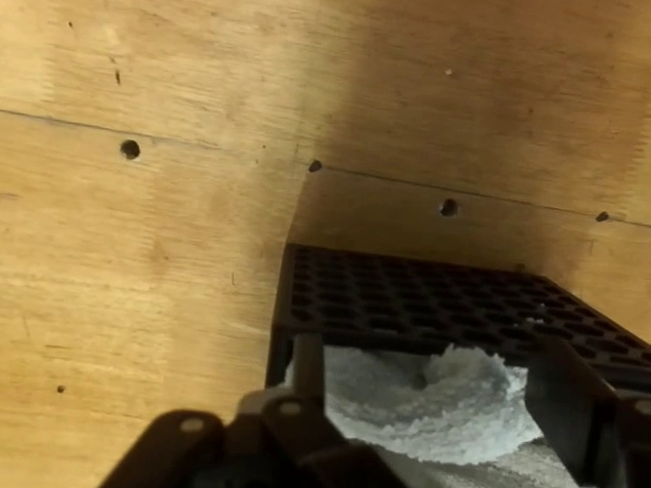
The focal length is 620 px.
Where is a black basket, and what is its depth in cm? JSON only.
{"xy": [409, 305], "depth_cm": 23.5}
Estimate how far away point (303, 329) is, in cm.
19.2
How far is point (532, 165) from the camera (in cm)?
30.7
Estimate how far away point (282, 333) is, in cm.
19.3
